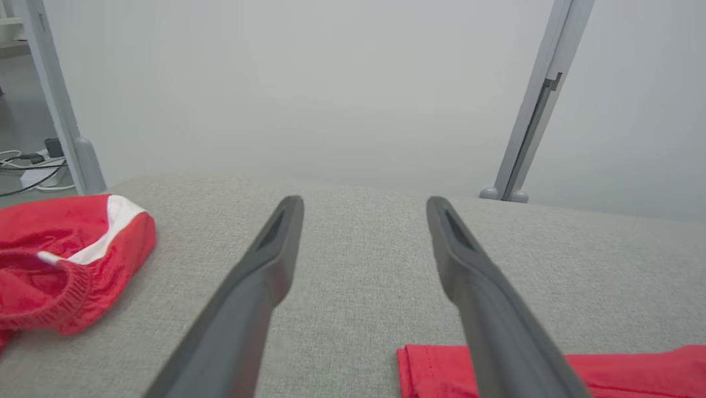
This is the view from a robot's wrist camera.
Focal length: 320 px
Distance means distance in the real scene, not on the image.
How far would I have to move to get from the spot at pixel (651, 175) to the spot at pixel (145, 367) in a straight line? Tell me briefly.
It comes to 92.0 cm.
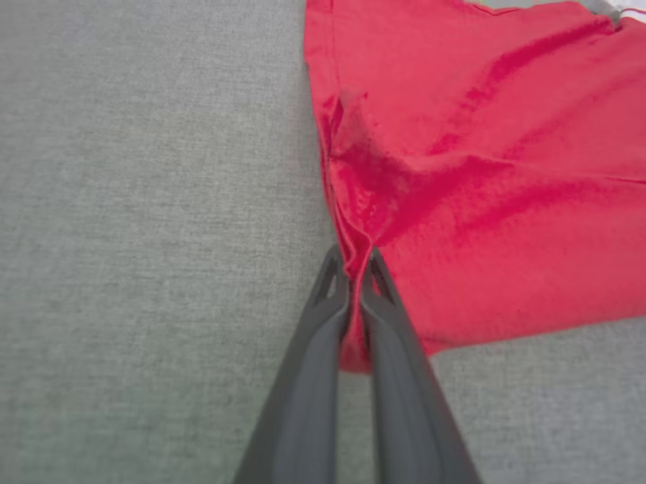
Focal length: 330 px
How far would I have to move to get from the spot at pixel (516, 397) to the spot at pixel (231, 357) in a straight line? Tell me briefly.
It comes to 9.9 cm.
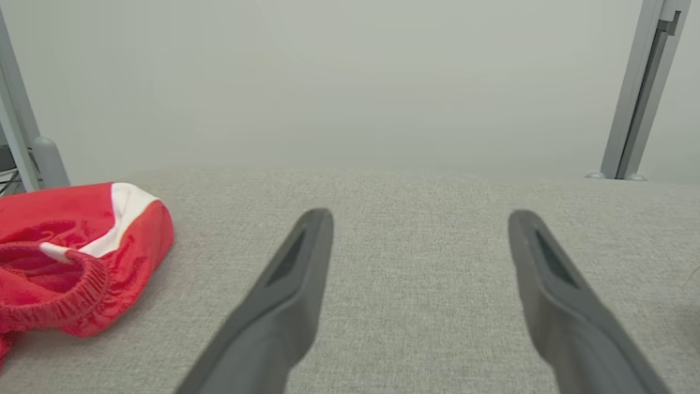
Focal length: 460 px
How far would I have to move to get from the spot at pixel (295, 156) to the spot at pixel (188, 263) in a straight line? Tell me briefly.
It comes to 49.6 cm.
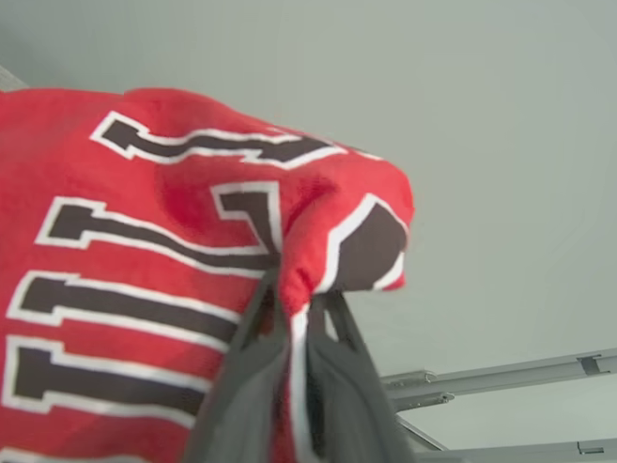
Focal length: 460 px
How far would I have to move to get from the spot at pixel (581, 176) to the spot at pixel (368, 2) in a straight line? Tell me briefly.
It comes to 27.4 cm.
